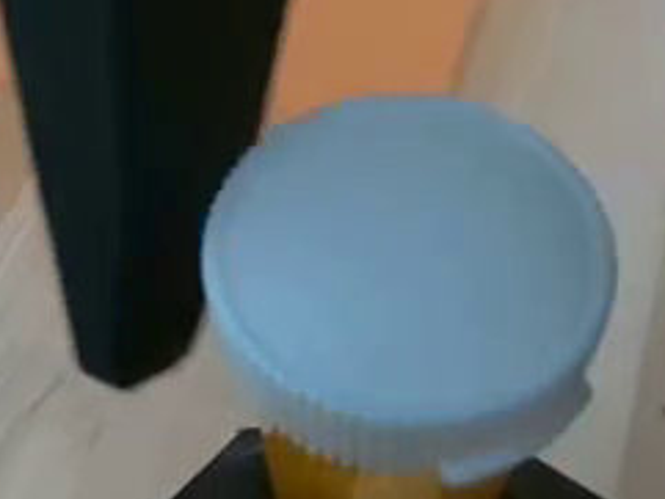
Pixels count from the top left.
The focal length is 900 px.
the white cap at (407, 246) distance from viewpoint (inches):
2.2
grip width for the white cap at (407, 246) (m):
0.025
